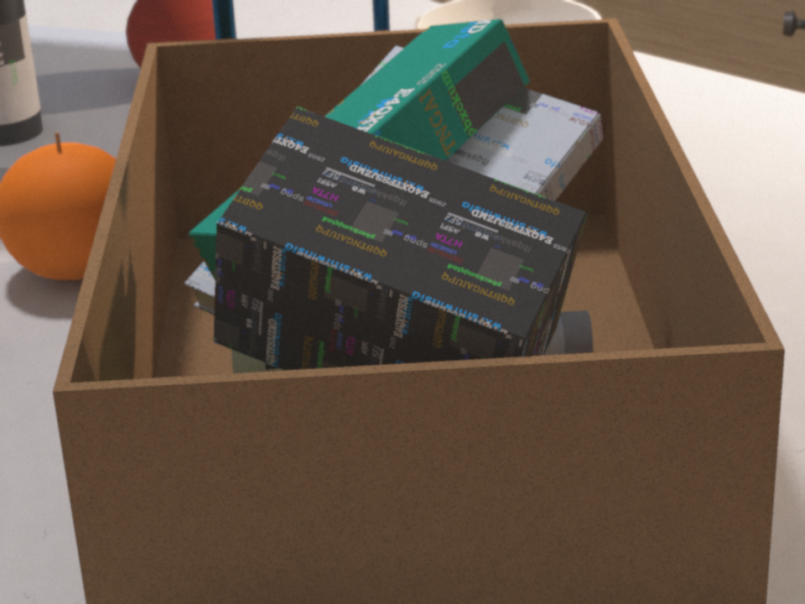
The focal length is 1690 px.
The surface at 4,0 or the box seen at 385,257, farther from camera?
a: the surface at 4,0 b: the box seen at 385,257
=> a
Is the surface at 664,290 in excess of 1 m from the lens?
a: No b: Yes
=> a
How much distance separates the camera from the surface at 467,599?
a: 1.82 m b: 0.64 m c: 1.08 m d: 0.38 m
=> b
